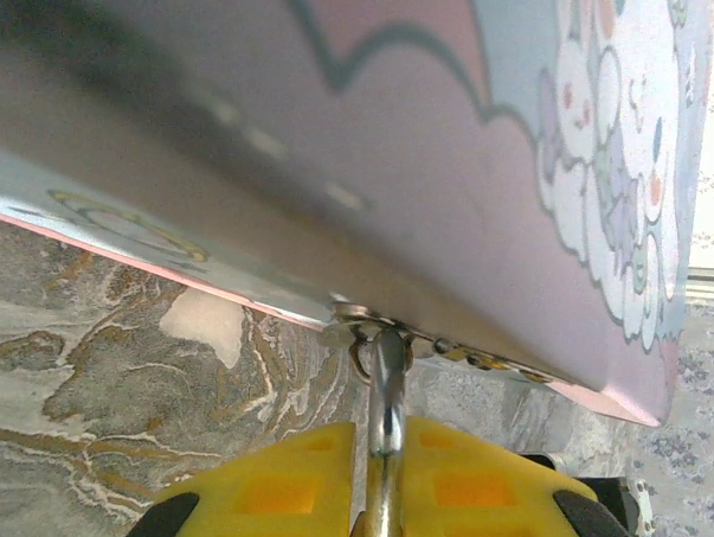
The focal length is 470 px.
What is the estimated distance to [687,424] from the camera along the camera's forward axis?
1.947 ft

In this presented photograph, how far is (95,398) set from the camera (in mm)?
85

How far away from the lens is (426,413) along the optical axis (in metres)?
0.173

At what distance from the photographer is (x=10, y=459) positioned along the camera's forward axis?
0.076 metres

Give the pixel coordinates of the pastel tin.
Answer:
[477,140]

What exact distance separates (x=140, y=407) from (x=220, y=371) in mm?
18

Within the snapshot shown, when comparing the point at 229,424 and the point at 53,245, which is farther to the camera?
the point at 229,424

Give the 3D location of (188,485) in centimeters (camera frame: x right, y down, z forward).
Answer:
(-2.4, 3.1, 6.6)

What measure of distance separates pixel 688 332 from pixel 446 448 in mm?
744

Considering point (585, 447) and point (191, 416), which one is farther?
point (585, 447)

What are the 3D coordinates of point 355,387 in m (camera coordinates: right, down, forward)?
(0.000, 0.036, 0.141)

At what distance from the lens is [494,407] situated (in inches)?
8.62

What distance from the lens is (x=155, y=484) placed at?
0.095 m

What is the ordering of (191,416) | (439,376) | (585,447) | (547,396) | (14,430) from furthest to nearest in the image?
(585,447)
(547,396)
(439,376)
(191,416)
(14,430)

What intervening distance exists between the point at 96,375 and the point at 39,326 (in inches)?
0.53

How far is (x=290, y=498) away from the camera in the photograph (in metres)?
0.065

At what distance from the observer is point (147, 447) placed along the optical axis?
0.093 meters

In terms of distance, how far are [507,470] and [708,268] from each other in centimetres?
76.5
